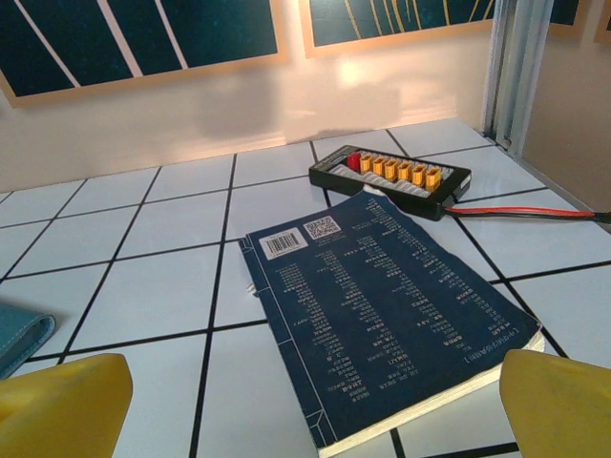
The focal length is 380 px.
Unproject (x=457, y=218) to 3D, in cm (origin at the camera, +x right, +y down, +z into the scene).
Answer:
(12.7, -1.2, 31.3)

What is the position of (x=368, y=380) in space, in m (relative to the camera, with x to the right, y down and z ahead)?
(0.033, 0.076, 0.195)

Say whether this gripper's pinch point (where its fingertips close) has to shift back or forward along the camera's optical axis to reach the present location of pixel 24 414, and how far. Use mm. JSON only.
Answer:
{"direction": "back", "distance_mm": 29}

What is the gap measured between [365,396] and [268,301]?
95 millimetres

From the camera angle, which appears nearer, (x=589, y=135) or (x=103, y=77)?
(x=589, y=135)

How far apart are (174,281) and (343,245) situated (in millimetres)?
136

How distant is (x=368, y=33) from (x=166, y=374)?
15.95 inches

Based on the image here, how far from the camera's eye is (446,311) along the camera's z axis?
0.222m

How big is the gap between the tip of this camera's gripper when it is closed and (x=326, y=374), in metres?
0.117

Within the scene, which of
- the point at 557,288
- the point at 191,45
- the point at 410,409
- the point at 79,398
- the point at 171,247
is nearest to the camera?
the point at 79,398

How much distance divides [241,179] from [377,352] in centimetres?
28.0

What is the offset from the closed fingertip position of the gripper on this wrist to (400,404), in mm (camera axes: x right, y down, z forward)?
(44, 49, 89)

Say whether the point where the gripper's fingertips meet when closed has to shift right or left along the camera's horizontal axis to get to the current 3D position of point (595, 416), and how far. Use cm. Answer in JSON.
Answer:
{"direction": "right", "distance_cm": 4.7}

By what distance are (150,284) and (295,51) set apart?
1.003 ft

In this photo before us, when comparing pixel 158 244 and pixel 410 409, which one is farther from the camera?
pixel 158 244

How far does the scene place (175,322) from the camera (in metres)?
0.262

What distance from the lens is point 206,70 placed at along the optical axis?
17.17 inches

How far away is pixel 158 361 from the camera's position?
0.236 metres

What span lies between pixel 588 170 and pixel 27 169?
645 mm

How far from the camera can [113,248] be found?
1.145ft

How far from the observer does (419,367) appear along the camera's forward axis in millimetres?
196

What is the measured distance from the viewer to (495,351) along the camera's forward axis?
196 millimetres

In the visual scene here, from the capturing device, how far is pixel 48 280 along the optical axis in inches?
12.69

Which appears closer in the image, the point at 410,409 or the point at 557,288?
the point at 410,409

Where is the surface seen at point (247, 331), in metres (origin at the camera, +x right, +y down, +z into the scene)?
(-0.038, 0.064, 0.246)

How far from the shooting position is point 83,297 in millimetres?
298

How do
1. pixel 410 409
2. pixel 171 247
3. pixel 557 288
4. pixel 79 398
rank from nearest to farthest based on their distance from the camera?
1. pixel 79 398
2. pixel 410 409
3. pixel 557 288
4. pixel 171 247
